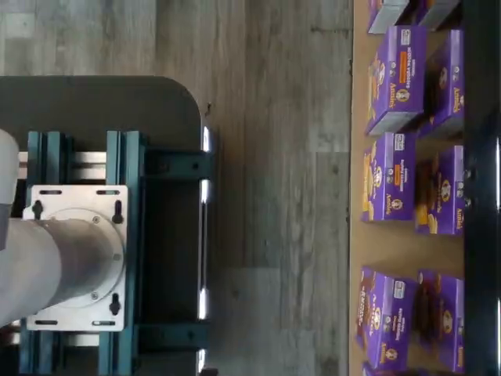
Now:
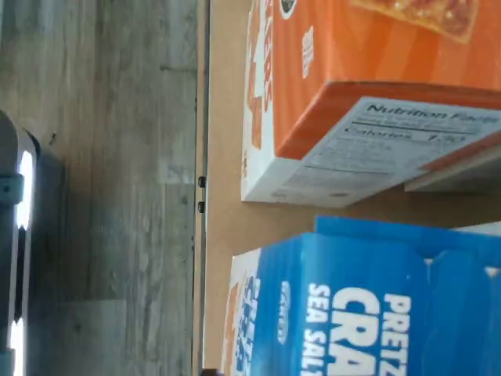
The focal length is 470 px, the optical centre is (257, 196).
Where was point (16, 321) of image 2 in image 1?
[201, 289]
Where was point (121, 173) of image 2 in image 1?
[273, 143]
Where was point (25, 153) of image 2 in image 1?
[205, 129]
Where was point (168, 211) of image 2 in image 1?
[319, 181]
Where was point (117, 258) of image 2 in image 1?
[271, 227]
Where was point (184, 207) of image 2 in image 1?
[335, 177]
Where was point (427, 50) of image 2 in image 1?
out of view
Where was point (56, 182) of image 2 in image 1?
[212, 152]
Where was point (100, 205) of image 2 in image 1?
[253, 175]
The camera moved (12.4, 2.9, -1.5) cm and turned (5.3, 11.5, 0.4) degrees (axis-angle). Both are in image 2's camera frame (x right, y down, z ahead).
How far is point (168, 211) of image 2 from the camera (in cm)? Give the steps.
Match in image 1: (319, 181)
Lens distortion: small
Without the rotation = (319, 181) rotated by (-5.3, -11.5, -0.4) degrees = (224, 225)
Disparity in x = 224 - 168 = 56 px
Pixels from centre = 224 - 257 = -33 px
Depth = (focal length × move right - pixels from centre × move ahead) / disparity = (470 × 12.4 - (-33) × (-1.5)) / 56 = (5828 - 49.5) / 56 = 5778.5 / 56 = 103.2 cm
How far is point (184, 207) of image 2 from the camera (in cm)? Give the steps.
Match in image 1: (335, 177)
Lens distortion: small
Without the rotation = (335, 177) rotated by (-5.3, -11.5, -0.4) degrees = (240, 220)
Disparity in x = 240 - 184 = 56 px
Pixels from centre = 240 - 257 = -17 px
Depth = (focal length × move right - pixels from centre × move ahead) / disparity = (470 × 12.4 - (-17) × (-1.5)) / 56 = (5828 - 25.5) / 56 = 5802.5 / 56 = 103.6 cm
